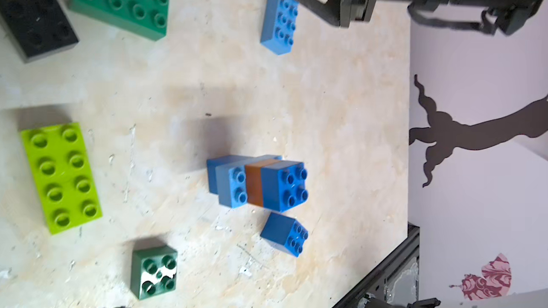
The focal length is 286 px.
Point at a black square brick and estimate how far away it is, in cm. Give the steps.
Position in the image: (34, 24)
Opposite edges: (10, 34), (61, 7)
Apparent size = sqrt((61 - 10)^2 + (34 - 7)^2) = 58 px
Physical size: about 3.3 cm
Distance from the camera = focal length * physical size / apparent size = 286 * 3.3 / 58 = 16.3 cm
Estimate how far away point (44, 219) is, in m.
0.193
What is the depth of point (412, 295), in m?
0.712
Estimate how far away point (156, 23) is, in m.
0.214
